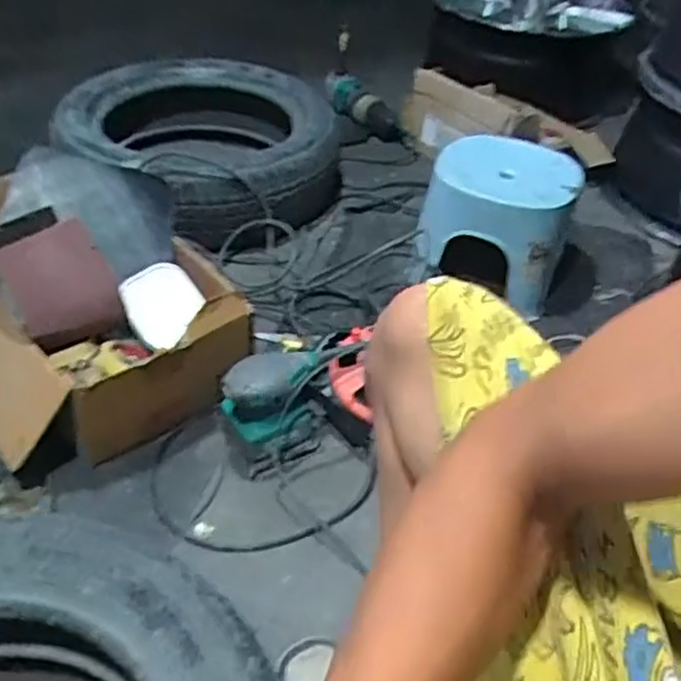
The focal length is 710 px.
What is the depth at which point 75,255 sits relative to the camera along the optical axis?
2.918ft

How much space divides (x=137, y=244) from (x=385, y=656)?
2.743ft

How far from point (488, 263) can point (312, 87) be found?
601 mm

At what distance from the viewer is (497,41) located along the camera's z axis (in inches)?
63.46

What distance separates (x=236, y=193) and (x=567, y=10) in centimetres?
95.7

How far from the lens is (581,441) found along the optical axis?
29.2 centimetres

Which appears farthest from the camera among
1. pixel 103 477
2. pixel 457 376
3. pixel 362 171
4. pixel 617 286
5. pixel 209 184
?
pixel 362 171

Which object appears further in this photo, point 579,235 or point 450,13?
point 450,13

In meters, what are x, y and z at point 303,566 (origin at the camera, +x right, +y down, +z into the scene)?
(-0.041, 0.252, 0.797)

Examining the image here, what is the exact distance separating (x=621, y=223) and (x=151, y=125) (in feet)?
3.156

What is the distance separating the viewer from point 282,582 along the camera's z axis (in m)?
0.768

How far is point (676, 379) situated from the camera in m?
0.256

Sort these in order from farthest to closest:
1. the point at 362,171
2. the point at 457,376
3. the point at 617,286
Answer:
the point at 362,171 → the point at 617,286 → the point at 457,376

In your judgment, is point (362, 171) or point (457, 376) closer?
point (457, 376)

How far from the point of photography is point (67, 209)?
1059 millimetres

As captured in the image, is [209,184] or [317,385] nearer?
[317,385]

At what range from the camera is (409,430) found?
18.46 inches

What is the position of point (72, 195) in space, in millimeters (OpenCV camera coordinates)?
(-402, -217, 1071)

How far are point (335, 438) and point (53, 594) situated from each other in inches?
16.25

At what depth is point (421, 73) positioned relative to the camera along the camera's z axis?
1.443 m

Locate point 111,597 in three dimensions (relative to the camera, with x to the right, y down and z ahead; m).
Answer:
(-0.198, 0.222, 0.618)

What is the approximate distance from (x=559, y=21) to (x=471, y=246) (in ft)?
2.618

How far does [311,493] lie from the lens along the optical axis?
878mm
